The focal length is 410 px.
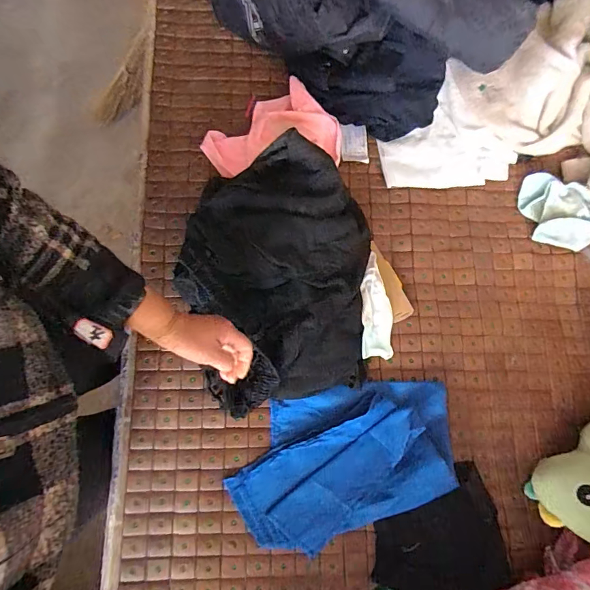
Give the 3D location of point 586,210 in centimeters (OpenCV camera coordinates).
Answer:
(52.2, -15.0, 73.2)

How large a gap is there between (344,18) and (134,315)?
0.565 metres

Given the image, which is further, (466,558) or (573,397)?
(573,397)

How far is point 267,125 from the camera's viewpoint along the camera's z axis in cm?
75.6

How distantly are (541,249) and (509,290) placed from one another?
0.344 feet

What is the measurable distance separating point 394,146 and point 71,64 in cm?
148.6

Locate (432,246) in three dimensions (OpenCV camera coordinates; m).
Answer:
(0.261, -0.091, 0.775)

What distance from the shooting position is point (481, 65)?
75.6cm

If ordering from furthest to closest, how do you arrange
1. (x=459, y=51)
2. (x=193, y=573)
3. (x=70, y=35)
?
(x=70, y=35) → (x=459, y=51) → (x=193, y=573)

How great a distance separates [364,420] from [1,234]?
0.542 meters

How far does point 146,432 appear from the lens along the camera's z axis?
0.667m

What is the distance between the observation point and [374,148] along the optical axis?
0.802 metres

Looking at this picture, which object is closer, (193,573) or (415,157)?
(193,573)

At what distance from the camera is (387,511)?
0.632 meters

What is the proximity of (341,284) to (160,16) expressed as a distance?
66.8cm

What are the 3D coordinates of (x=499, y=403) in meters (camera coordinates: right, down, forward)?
(0.358, 0.191, 0.719)

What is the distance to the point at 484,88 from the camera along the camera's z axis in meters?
0.795

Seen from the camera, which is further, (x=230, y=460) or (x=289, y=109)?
(x=289, y=109)

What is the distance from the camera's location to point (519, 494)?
2.222 feet

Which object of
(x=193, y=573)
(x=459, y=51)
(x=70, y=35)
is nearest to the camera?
(x=193, y=573)

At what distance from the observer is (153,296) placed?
48.8 centimetres

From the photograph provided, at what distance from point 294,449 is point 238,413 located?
10.7 cm

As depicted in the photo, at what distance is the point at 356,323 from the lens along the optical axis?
65.8 centimetres
